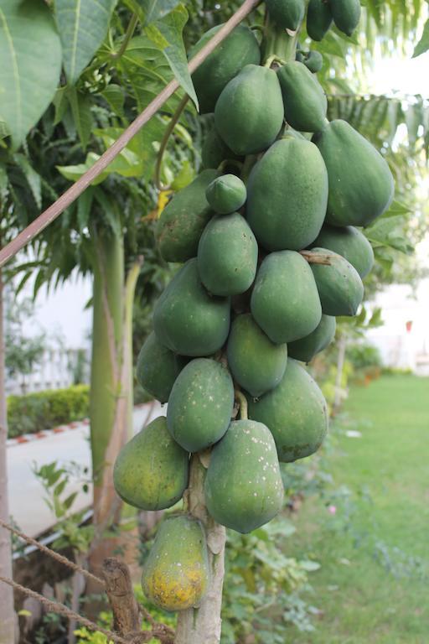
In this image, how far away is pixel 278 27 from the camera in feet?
3.30

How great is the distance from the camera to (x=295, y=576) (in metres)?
2.91

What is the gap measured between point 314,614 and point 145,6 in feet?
11.2

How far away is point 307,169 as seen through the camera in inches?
36.0

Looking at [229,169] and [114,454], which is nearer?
[229,169]

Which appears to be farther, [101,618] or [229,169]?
[101,618]

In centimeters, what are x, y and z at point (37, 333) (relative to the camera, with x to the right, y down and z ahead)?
(-287, 18, 1018)

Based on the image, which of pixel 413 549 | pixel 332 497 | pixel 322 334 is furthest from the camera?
pixel 413 549

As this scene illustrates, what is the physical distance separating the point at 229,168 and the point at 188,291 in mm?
258

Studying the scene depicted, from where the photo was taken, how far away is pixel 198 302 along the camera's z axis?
3.05 feet

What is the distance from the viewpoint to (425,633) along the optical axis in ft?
10.5

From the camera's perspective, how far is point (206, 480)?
91 cm

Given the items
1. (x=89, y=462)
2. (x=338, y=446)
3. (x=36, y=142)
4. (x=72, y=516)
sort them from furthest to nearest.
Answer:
(x=338, y=446)
(x=89, y=462)
(x=72, y=516)
(x=36, y=142)

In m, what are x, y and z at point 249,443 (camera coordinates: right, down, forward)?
(0.05, 0.17, 0.89)

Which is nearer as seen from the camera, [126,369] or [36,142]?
[36,142]

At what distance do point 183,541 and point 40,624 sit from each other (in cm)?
206

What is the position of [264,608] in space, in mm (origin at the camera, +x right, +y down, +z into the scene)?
(239, 1374, 3020)

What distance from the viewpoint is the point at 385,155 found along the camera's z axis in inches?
117

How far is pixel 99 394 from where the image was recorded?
2695 mm

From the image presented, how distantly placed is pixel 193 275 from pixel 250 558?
2.13 metres

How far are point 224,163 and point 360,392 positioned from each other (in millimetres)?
15415

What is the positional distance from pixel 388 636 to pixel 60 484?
6.24 ft

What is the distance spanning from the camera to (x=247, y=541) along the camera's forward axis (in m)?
2.71
